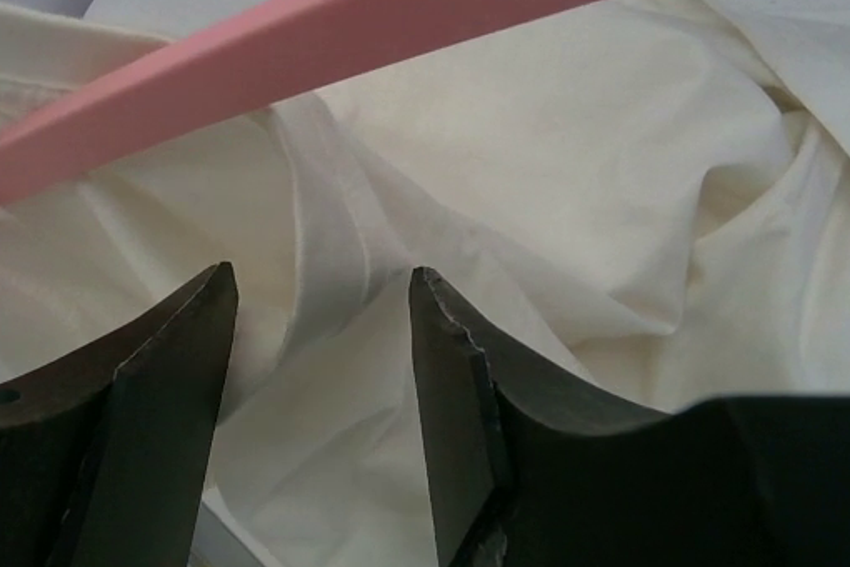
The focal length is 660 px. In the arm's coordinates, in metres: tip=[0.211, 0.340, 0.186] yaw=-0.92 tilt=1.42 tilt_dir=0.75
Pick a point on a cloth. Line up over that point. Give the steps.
Cloth: at (635, 175)
Where the gripper would land: (321, 284)
Error right in the picture ≈ 0.058 m
Error up in the picture ≈ 0.080 m
Picture right, in the arm's axes = (cos(yaw), sin(yaw)) = (cos(-0.92), sin(-0.92)) = (0.606, -0.796)
Picture up, in the arm's axes = (-sin(yaw), cos(yaw)) = (0.796, 0.606)
Move = error right × picture right + error up × picture up = 0.058 × (0.606, -0.796) + 0.080 × (0.796, 0.606) = (0.099, 0.002) m
Goal = tip + move = (0.211, 0.340) + (0.099, 0.002) = (0.310, 0.342) m
Distance to move = √(0.099² + 0.002²) = 0.099 m
Already lined up (within 0.02 m)? 0.099 ≥ 0.02, so no
